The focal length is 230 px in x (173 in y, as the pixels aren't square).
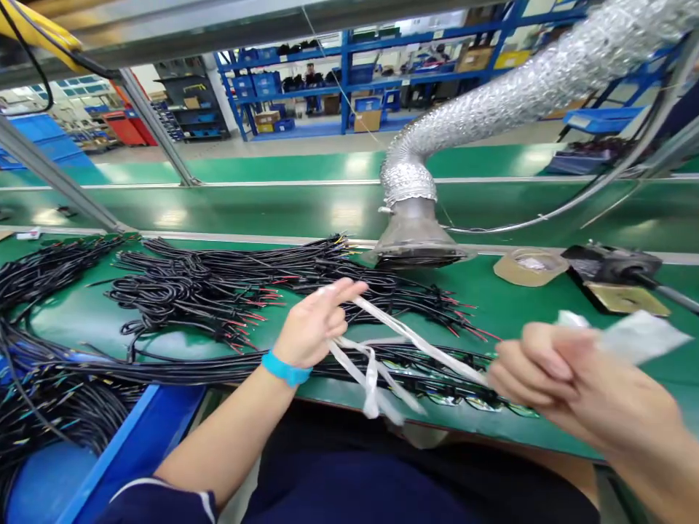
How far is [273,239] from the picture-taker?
689mm

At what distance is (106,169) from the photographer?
181.42 inches

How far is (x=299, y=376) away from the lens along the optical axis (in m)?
0.241

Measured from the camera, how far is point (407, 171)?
450mm

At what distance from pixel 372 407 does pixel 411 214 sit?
0.364m

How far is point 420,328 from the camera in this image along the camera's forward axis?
1.355ft

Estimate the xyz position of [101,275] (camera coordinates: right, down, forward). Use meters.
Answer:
(-0.615, 0.044, 0.456)

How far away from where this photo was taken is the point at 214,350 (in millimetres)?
399

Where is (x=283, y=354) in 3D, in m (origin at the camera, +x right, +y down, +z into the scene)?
(-0.071, 0.130, 0.233)

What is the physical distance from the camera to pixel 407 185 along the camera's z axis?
1.427 feet

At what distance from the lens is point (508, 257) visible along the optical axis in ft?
1.642

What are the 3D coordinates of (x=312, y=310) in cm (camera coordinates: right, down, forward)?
(-4.3, 7.1, 25.3)

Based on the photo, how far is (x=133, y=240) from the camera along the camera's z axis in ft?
1.826
